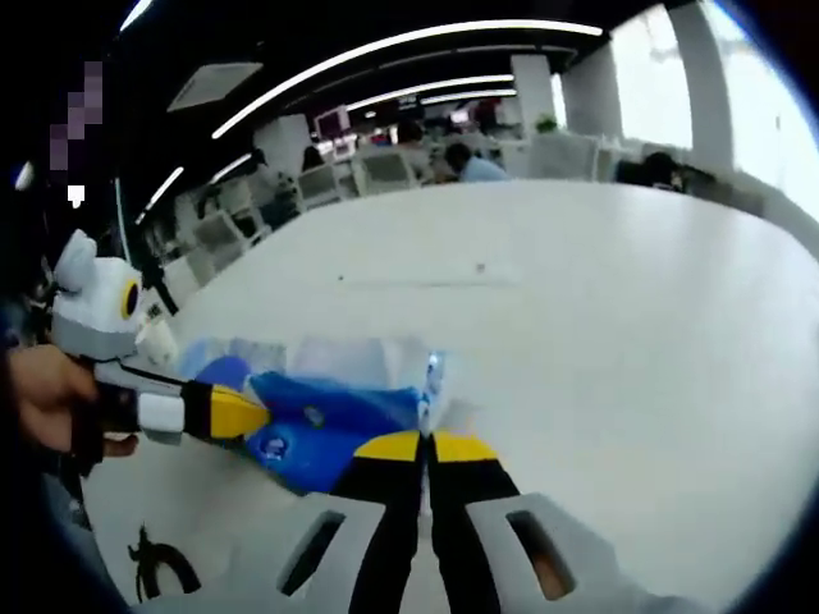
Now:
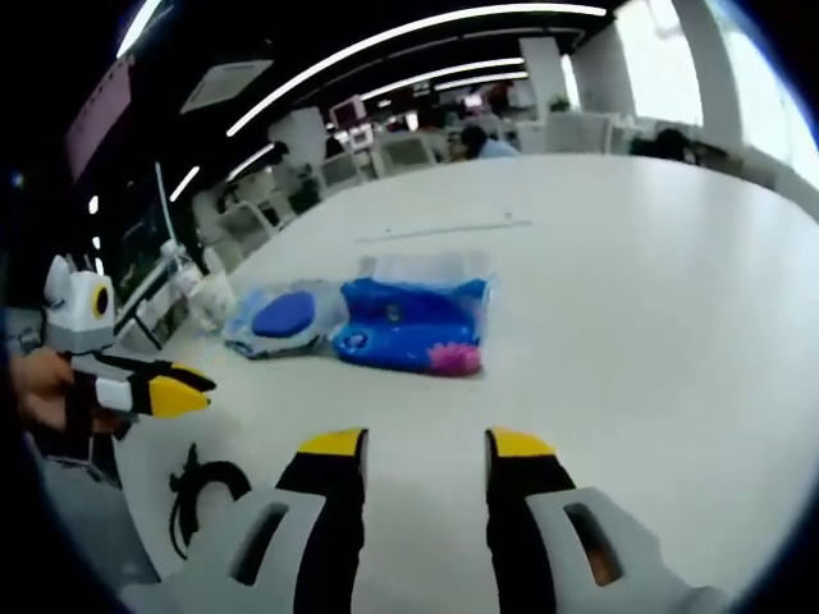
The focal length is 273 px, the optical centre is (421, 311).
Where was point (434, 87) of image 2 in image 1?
[420, 101]
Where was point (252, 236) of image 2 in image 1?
[226, 247]
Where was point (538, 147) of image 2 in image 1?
[521, 169]
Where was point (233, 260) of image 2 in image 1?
[205, 274]
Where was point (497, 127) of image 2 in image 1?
[481, 145]
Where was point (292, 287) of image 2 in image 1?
[231, 346]
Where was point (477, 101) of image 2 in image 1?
[464, 117]
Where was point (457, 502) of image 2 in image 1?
out of view
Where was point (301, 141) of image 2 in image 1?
[283, 149]
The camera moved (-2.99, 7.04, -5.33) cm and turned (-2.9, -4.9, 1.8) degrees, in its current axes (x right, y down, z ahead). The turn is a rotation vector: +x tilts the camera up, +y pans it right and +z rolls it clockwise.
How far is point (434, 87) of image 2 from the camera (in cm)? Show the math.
Match in image 1: (420, 101)
Lens distortion: too large to triangulate
Estimated depth ~ 232.1 cm
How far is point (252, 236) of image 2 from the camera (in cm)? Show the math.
Match in image 1: (226, 247)
Lens distortion: too large to triangulate
Estimated depth ~ 182.4 cm
